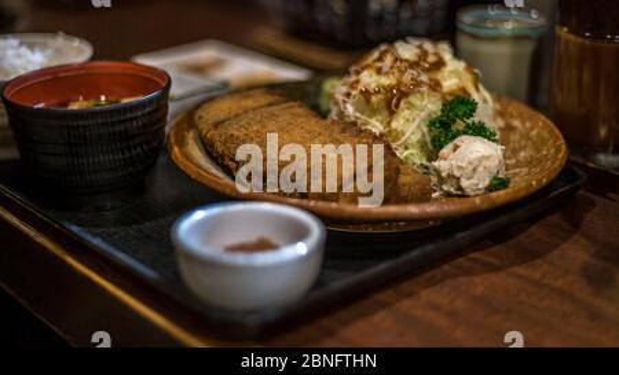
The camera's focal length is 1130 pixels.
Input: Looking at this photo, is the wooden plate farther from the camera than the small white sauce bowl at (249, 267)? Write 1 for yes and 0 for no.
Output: 1
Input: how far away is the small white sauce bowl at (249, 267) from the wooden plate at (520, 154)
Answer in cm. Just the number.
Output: 27.7
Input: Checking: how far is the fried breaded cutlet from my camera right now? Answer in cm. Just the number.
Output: 73.5
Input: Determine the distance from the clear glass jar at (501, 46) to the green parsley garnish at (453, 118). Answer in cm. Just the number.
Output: 15.3
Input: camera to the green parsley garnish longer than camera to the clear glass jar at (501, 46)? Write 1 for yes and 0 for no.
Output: 0
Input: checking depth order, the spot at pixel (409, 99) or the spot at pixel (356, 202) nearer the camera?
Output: spot at pixel (356, 202)
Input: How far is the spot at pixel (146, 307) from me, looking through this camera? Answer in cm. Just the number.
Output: 64.9
